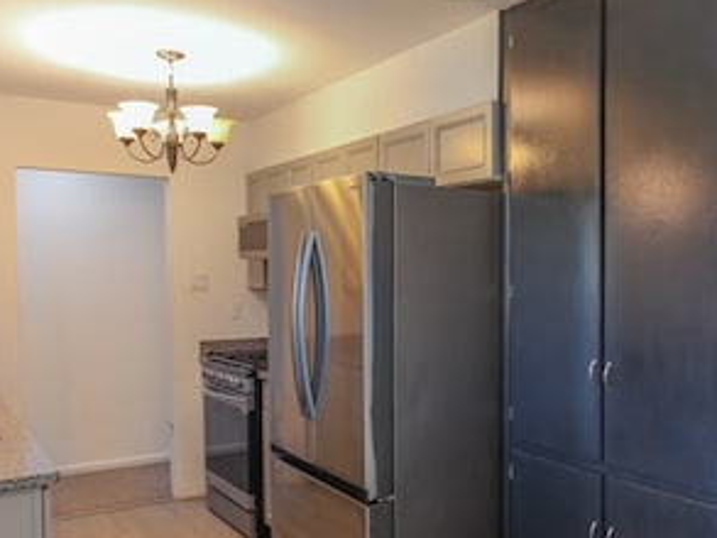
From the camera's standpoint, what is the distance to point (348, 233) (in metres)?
2.90

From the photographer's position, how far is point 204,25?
3471 mm

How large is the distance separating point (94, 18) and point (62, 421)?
3.50 meters

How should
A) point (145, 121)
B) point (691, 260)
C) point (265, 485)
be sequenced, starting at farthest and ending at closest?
1. point (265, 485)
2. point (145, 121)
3. point (691, 260)

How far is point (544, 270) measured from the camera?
2765mm

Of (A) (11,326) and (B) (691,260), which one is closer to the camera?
(B) (691,260)

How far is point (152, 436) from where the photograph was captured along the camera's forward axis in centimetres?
637

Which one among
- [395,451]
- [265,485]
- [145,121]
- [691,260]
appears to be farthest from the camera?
[265,485]

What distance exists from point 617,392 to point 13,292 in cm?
385

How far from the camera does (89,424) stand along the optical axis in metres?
6.16

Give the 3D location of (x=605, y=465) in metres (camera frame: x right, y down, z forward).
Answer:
(0.83, 0.67, 2.47)

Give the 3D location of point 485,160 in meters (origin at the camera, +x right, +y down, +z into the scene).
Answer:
(0.51, -0.43, 3.06)

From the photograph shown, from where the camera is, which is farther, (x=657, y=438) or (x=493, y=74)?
(x=493, y=74)

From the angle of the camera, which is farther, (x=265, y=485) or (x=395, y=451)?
(x=265, y=485)

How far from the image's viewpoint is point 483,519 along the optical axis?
297 cm

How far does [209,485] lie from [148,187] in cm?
239

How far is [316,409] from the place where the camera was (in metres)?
3.12

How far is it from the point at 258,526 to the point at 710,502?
2.94 m

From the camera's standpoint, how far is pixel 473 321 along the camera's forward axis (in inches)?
117

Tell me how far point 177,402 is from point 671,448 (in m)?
3.79

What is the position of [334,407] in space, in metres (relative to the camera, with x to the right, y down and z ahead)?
(-0.08, 0.53, 3.01)

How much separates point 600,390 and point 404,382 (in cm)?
73

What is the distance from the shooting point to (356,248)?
2.86 metres
